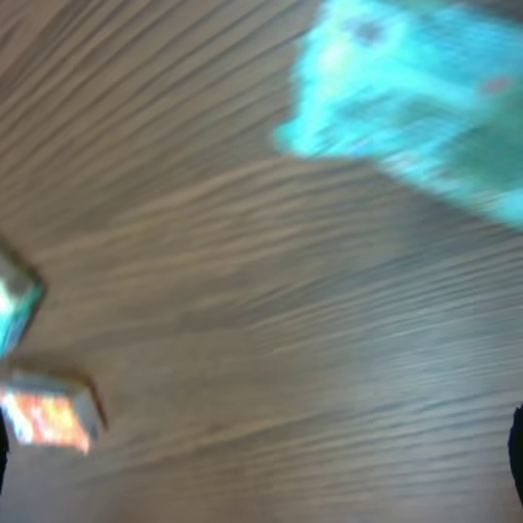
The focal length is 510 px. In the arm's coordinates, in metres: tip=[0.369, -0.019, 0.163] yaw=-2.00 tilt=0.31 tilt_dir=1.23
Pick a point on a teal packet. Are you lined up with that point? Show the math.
Teal packet: pixel (451, 92)
Going straight down, the gripper lands at: (381, 164)
Error right in the image ~ 0.027 m
Error up in the image ~ 0.037 m
Image right, in the arm's axes = (cos(yaw), sin(yaw)) = (cos(-2.00), sin(-2.00)) = (-0.416, -0.909)
Image up, in the arm's axes = (-sin(yaw), cos(yaw)) = (0.909, -0.416)
Move = error right * image right + error up * image up = 0.027 * (-0.416, -0.909) + 0.037 * (0.909, -0.416) = (0.022, -0.040) m
New position = tip + move = (0.369, -0.019) + (0.022, -0.040) = (0.391, -0.059) m
Distance to move = sqrt(0.022**2 + (-0.040)**2) = 0.046 m
Lined up (within 0.02 m)? 0.046 >= 0.02, so no
